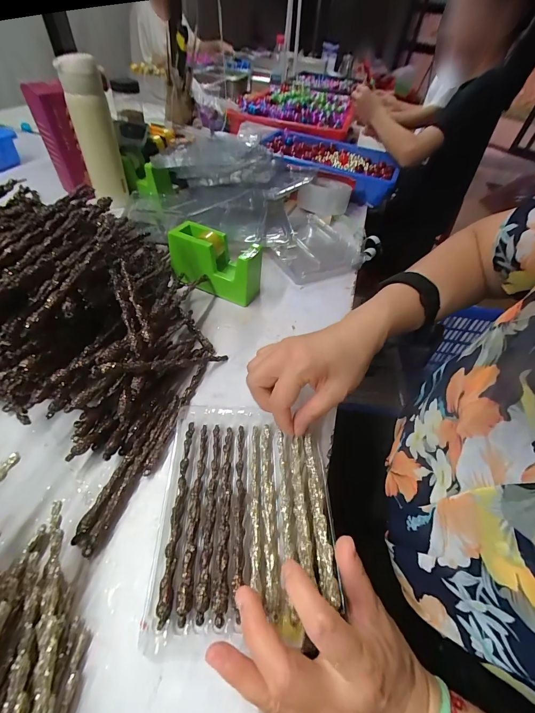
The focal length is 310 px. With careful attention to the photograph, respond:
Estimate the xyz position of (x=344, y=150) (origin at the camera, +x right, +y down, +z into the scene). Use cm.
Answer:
(20.7, -55.2, 82.2)

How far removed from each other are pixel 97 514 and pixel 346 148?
0.955 meters

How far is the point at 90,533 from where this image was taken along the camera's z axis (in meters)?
0.241

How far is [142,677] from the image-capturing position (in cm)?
19.9

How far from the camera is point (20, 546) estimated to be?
0.788ft

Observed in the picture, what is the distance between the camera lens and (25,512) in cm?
25.7

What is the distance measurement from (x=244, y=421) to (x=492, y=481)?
0.211 m

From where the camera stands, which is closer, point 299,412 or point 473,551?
point 473,551

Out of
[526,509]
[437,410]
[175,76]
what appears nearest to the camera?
[526,509]

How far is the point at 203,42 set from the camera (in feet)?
4.206

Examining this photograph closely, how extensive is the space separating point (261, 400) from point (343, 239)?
41.0 centimetres

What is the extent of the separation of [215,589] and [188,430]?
0.439 feet

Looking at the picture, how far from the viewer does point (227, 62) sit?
1.329 metres

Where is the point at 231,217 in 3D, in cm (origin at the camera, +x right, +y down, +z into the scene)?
(-7.0, -27.3, 60.1)

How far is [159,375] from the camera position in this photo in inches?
12.69

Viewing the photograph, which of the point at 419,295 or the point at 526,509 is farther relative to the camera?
the point at 419,295

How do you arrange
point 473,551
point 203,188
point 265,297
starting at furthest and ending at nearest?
point 203,188, point 265,297, point 473,551

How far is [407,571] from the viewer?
10.37 inches

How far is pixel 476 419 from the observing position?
208mm

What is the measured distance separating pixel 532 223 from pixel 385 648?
0.362 m

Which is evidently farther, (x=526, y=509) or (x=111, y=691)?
(x=111, y=691)

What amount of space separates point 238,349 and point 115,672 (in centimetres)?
29.8

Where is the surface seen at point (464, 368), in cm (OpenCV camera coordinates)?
(14.7, 0.9, 22.9)
